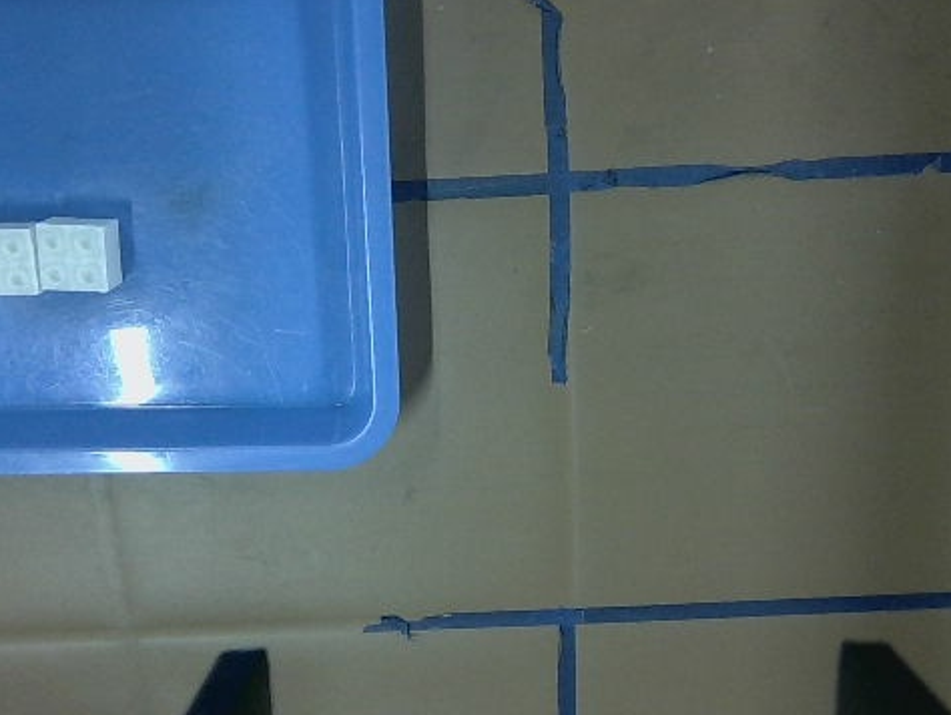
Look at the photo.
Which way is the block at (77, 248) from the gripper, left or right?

left

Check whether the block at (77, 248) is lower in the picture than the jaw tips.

no

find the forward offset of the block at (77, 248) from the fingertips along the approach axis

0.285 m

